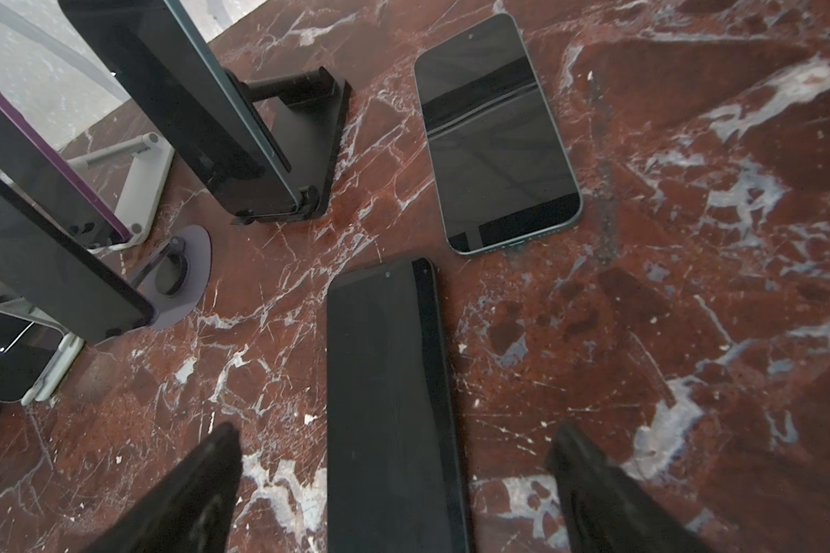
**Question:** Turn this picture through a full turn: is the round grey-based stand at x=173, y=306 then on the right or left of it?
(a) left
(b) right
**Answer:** a

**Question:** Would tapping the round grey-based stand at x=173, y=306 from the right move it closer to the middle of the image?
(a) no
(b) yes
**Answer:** a

